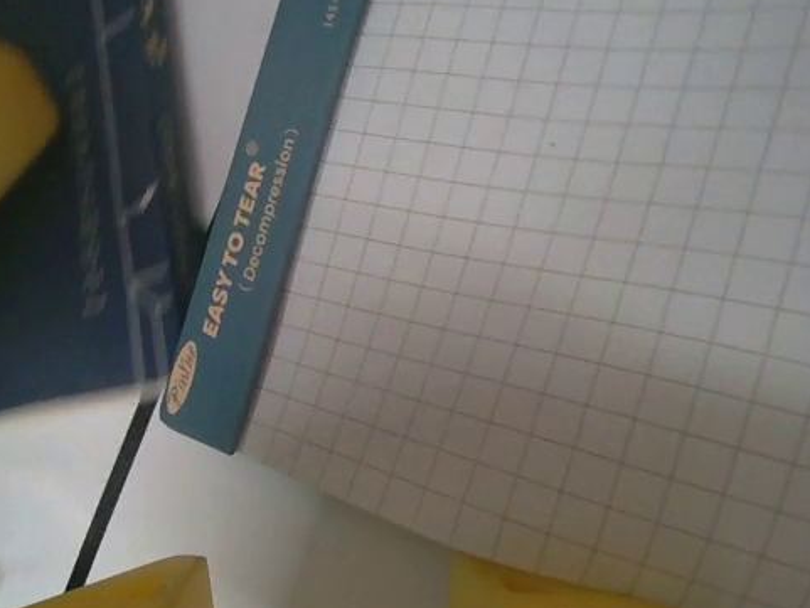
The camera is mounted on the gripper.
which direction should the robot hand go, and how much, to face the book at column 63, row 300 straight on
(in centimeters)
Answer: left: 5.1cm / up: 2.2cm
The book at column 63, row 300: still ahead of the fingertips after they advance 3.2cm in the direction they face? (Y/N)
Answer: Y
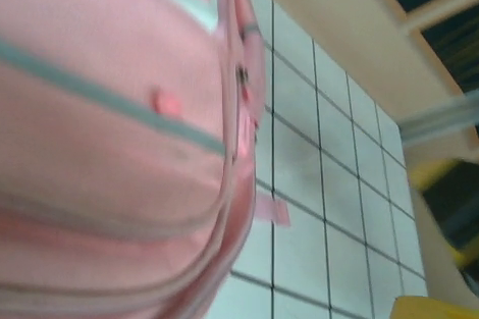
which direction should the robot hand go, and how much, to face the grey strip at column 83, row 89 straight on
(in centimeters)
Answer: left: 4.6cm / up: 2.6cm
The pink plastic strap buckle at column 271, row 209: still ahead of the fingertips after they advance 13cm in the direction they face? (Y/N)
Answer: Y
